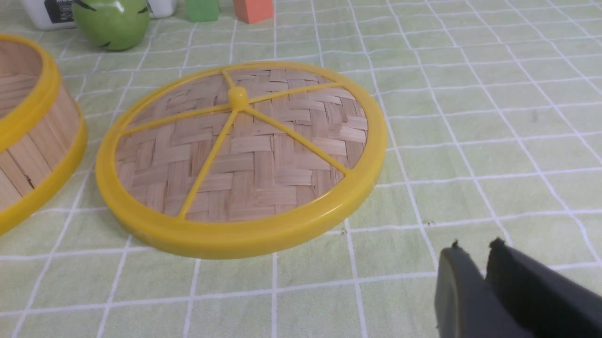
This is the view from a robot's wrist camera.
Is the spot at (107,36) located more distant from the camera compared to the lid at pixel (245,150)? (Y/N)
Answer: Y.
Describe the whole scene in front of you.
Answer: A round woven lid with a yellow rim, yellow spokes and a small yellow knob lies on a pale green tiled surface with white grout lines. At the left edge is part of a woven container with yellow trim, and along the top edge are a rounded green object and parts of green, reddish and white items. Dark gripper fingers show at the bottom right.
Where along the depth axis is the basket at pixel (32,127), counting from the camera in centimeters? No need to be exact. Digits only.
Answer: 30
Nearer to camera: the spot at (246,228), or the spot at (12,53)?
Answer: spot at (246,228)
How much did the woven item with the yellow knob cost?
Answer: I can't tell from a photo.
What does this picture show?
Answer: It shows a woven lid with yellow trim lying on a pale green tiled surface beside a matching woven container, with a few colourful items behind and dark gripper fingers in the corner.
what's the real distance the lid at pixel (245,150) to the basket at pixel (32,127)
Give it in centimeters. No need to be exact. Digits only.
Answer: 15
